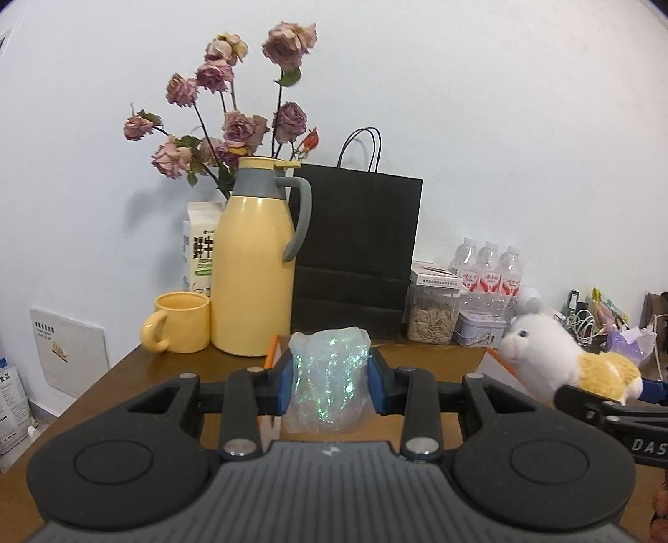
> If this photo were mirrored horizontally, which would appear on the left, the seed jar or the yellow mug?
The seed jar.
> Suppose a robot must pull the alpaca, not push it, so it ends up further off-centre in the image. Which side of the alpaca should the gripper hold, left or right?
Right.
> With sorted(objs, key=lambda o: o.x), would the yellow mug appear after or before a detection at the image's centre column?
Before.
> Suppose one were moved onto the camera's line of sight to the other, both keeping their distances. Which of the yellow mug or the alpaca would do the blocking?
The alpaca.
> If the image were rotated 180 degrees in its own plane, which side of the alpaca would the yellow thermos jug be on, right or left?
Right.
